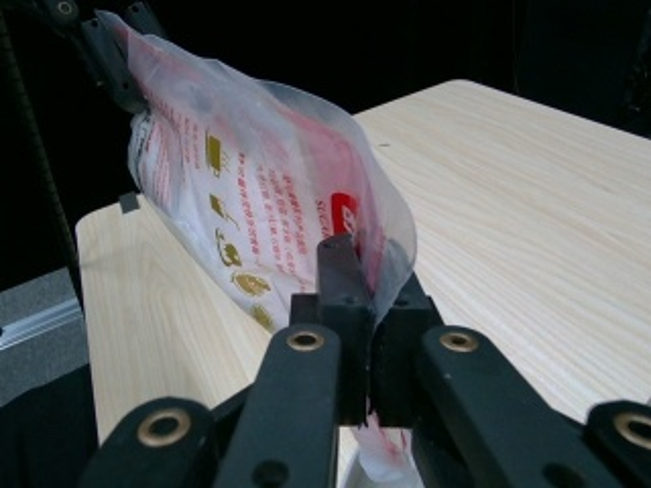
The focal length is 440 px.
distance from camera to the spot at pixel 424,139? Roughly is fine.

22 in

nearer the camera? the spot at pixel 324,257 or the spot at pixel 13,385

the spot at pixel 324,257

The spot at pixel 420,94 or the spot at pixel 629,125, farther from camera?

the spot at pixel 629,125

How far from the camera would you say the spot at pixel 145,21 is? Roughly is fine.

8 in

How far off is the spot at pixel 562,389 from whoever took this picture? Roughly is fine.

11 in

